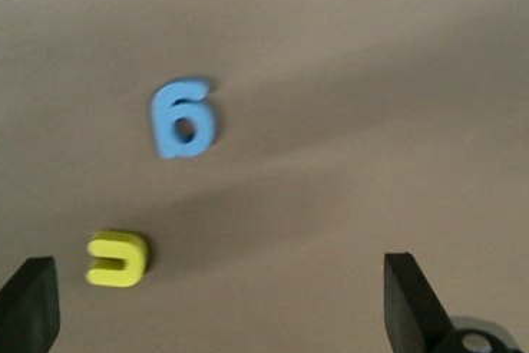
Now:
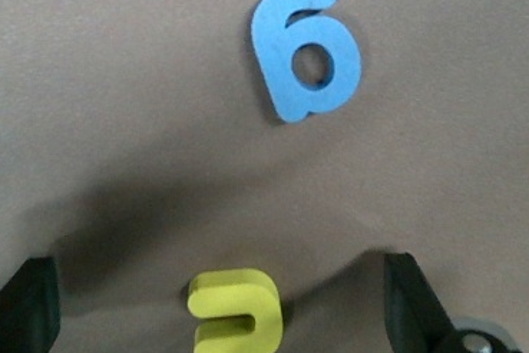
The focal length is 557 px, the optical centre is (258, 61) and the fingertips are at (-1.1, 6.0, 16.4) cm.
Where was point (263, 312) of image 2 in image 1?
[132, 259]
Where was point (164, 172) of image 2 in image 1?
[89, 169]
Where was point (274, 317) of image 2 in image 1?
[138, 264]
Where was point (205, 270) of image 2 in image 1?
[104, 228]
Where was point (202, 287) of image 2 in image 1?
[99, 239]
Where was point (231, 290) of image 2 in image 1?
[116, 244]
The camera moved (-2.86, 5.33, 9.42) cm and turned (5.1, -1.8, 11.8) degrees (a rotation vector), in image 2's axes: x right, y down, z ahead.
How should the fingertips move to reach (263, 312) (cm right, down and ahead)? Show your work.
In image 1: (132, 259)
Lens distortion: small
With the camera's turn undone = (132, 259) rotated by (-5.1, 1.8, -11.8) degrees = (195, 336)
Disparity in x = 195 - 263 = -68 px
Pixels from centre = 195 - 258 = -63 px
Depth = (focal length × move right - pixels from centre × move ahead) / disparity = (557 × (-2.86) - (-63) × 9.42) / (-68) = (-1593.02 - (-593.46)) / (-68) = -999.56 / (-68) = 14.7 cm
Right of the camera = (x - centre x) × depth / focal length = (263 - 258) × 14.7 / 557 = 0.1 cm
Down from the camera = (y - centre y) × depth / focal length = (312 - 61) × 14.7 / 557 = 6.6 cm
Offset = (right, down, depth) - fingertips = (0.1, 6.6, 14.7) - (-1.1, 6.0, 16.4) = (1.2, 0.6, -1.7) cm
Is that point where the fingertips would close? yes
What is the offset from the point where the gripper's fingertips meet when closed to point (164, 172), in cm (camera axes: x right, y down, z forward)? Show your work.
In image 1: (89, 169)
Lens distortion: small
With the camera's turn undone = (89, 169) rotated by (-5.1, 1.8, -11.8) degrees = (135, 251)
Disparity in y = 251 - 172 = 79 px
Pixels from centre = 251 - 61 = 190 px
Depth = (focal length × move down - pixels from centre × move ahead) / disparity = (557 × 5.33 - 190 × 9.42) / 79 = (2968.81 - 1789.8) / 79 = 1179.01 / 79 = 14.9 cm
Right of the camera = (x - centre x) × depth / focal length = (164 - 258) × 14.9 / 557 = -2.5 cm
Down from the camera = (y - centre y) × depth / focal length = (172 - 61) × 14.9 / 557 = 3.0 cm
Offset = (right, down, depth) - fingertips = (-2.5, 3.0, 14.9) - (-1.1, 6.0, 16.4) = (-1.4, -3.0, -1.5) cm
Is that point where the fingertips would close? no
